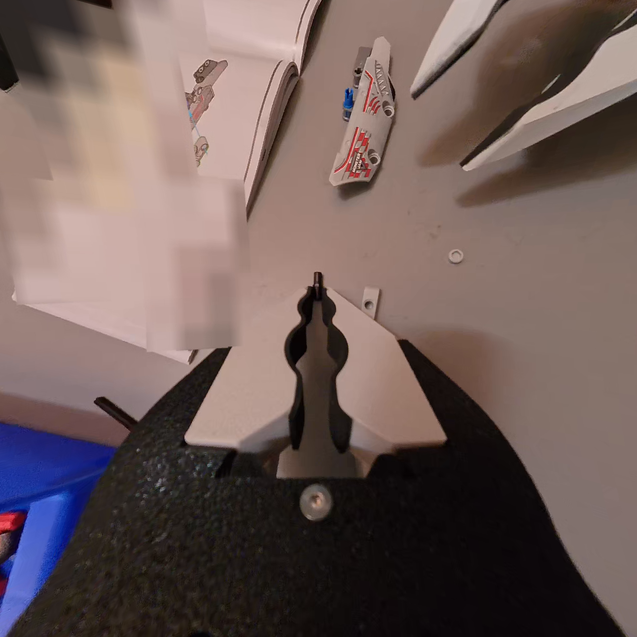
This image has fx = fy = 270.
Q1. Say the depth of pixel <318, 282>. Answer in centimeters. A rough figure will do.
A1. 15 cm

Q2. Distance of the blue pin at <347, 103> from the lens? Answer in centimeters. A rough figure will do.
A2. 16 cm

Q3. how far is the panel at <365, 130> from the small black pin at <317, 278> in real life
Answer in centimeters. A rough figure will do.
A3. 9 cm

